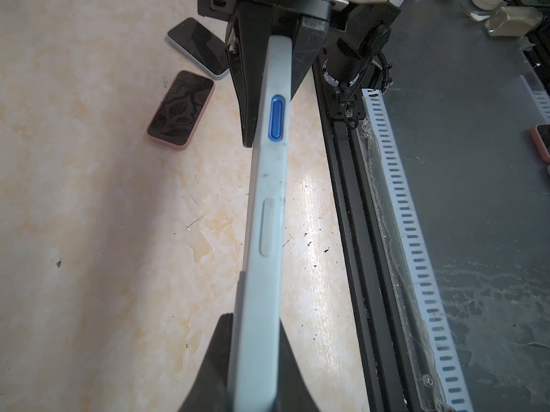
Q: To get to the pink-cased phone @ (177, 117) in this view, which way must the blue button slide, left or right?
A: left
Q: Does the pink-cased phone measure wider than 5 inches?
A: no
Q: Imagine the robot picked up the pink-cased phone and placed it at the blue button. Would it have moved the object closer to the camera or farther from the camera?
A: closer
